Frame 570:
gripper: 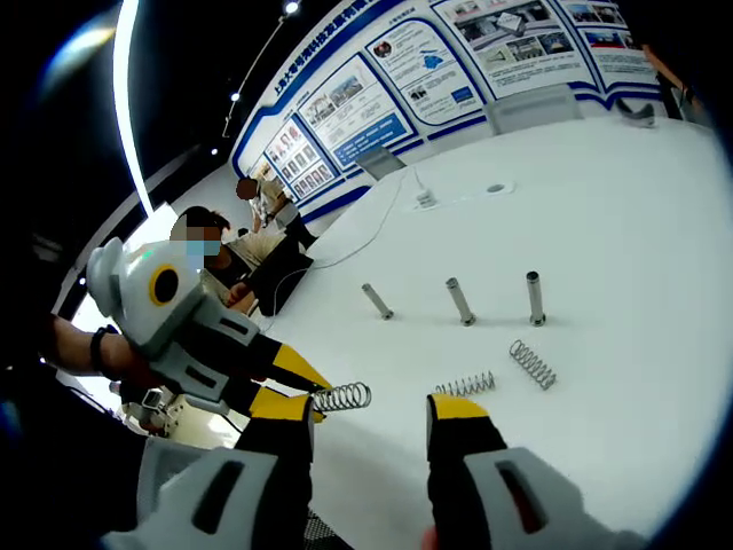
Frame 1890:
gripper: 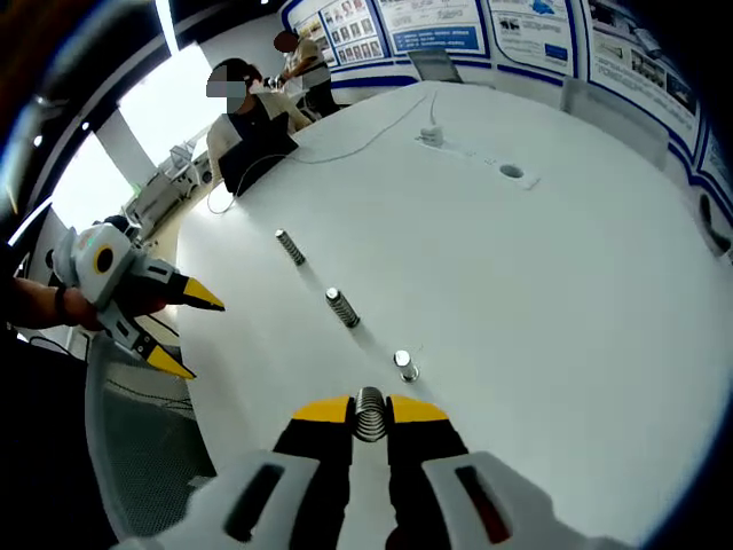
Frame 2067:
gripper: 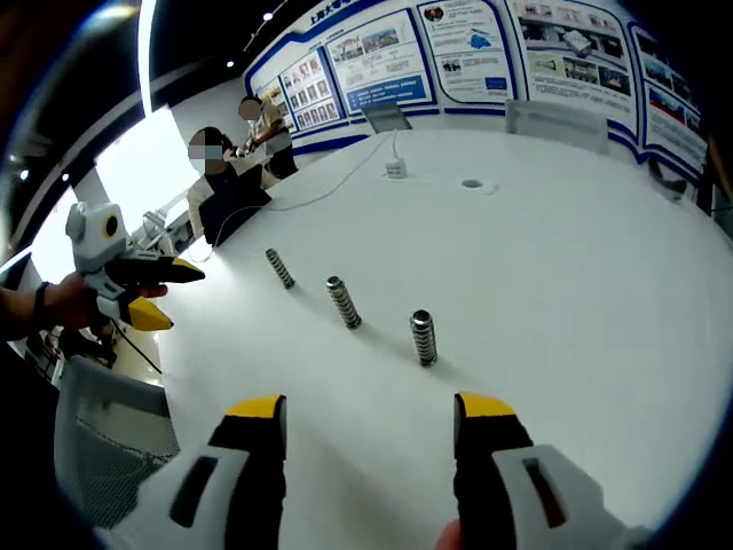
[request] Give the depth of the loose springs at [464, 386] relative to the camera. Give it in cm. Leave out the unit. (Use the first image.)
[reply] 18.8
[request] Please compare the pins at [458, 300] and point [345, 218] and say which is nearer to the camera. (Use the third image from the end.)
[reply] pins at [458, 300]
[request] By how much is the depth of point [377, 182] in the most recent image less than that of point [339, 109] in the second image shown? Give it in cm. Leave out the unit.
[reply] 155.9
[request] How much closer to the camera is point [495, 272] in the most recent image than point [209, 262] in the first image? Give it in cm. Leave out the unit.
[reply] 53.5
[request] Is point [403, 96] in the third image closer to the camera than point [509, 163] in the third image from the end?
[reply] No
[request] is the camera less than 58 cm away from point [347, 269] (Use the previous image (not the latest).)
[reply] Yes
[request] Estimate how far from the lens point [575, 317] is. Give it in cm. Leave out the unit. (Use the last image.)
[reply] 16.4
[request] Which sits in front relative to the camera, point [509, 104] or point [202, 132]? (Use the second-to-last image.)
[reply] point [509, 104]
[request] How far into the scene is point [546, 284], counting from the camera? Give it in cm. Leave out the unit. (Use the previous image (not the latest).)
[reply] 20.8
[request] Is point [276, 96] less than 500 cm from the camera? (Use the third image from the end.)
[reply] Yes
